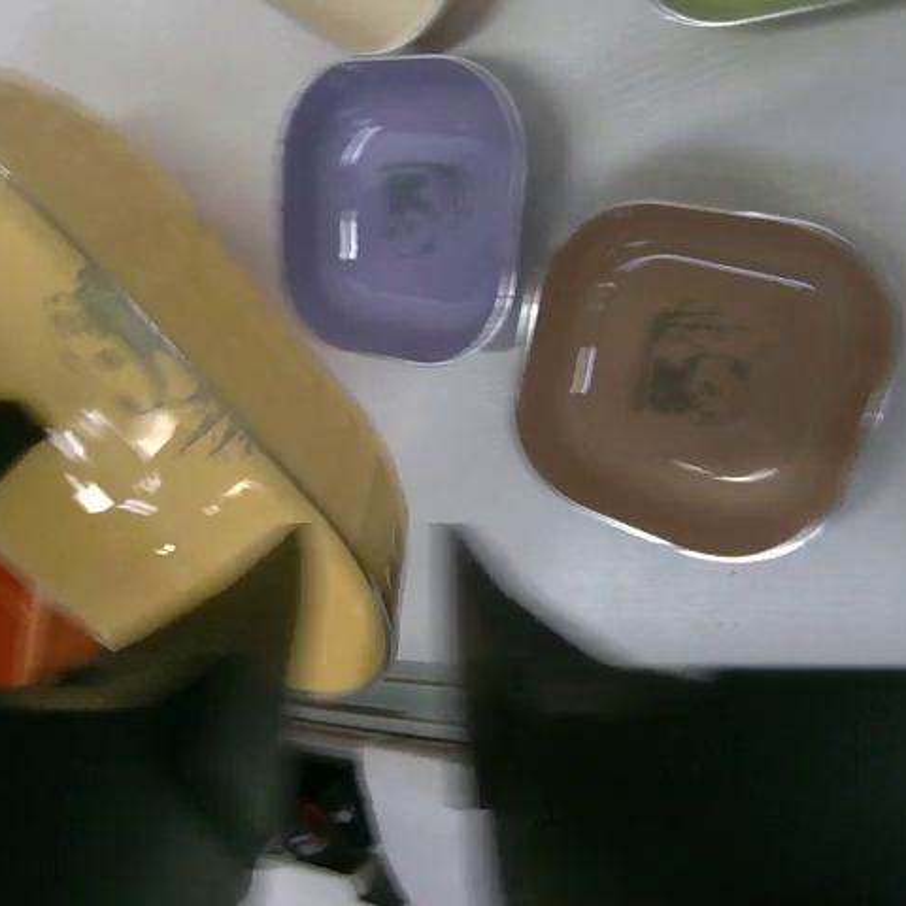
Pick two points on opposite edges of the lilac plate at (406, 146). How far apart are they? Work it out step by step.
Actual size ≈ 14.8 cm
Edge pixels: (398, 356), (408, 56)
Size in the image = sqrt((408 - 398)^2 + (356 - 56)^2) = 300 px
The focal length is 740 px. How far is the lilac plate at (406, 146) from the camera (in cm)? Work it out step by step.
Distance = focal length * actual size / size in the image = 740 * 14.8 / 300 = 36.5 cm
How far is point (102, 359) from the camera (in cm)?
17.8
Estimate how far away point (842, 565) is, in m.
0.324
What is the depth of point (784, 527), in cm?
31.0
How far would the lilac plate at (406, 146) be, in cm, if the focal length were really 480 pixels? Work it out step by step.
Distance = focal length * actual size / size in the image = 480 * 14.8 / 300 = 23.7 cm
